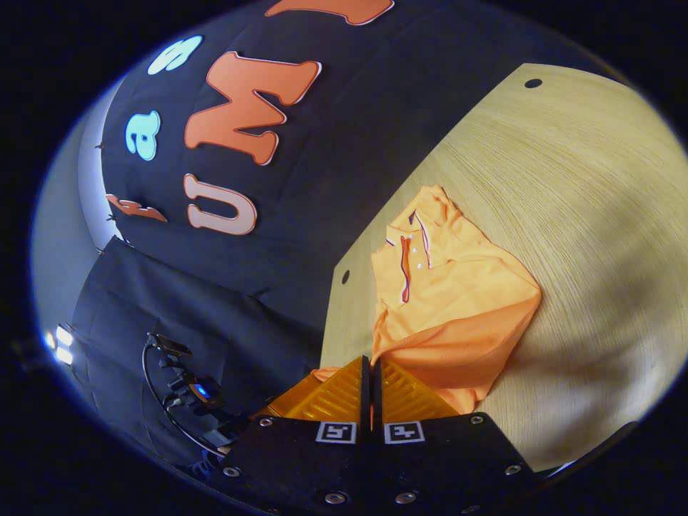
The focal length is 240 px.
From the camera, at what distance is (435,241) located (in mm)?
352

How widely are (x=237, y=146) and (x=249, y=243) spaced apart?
429 millimetres

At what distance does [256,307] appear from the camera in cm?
93.1

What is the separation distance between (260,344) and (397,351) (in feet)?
3.565

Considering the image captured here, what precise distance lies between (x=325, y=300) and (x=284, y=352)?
0.426m

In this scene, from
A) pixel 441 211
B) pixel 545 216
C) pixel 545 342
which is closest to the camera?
pixel 545 342

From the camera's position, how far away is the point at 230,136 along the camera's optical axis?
474 millimetres

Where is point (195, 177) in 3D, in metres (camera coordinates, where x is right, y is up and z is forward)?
(-0.481, 0.291, 0.578)

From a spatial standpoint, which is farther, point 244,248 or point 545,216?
point 244,248

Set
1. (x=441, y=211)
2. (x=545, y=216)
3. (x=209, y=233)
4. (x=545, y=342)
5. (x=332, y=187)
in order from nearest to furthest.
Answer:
(x=545, y=342), (x=545, y=216), (x=441, y=211), (x=332, y=187), (x=209, y=233)

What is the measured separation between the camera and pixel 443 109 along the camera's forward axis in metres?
0.424

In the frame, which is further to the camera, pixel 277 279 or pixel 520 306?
pixel 277 279

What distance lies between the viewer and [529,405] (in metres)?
0.113

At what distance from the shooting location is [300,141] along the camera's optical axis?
52.0cm

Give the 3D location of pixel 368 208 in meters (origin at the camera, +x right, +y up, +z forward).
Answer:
(0.076, 0.182, 0.729)

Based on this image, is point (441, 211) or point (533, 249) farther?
point (441, 211)

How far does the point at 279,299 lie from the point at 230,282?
0.756 ft

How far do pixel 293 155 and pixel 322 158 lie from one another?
7.9 cm

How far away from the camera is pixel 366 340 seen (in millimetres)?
456

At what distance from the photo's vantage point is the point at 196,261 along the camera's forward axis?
825mm

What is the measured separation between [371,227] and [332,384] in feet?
2.163

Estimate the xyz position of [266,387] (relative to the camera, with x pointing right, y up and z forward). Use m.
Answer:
(-0.463, -0.827, 1.069)

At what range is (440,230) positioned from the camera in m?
0.344
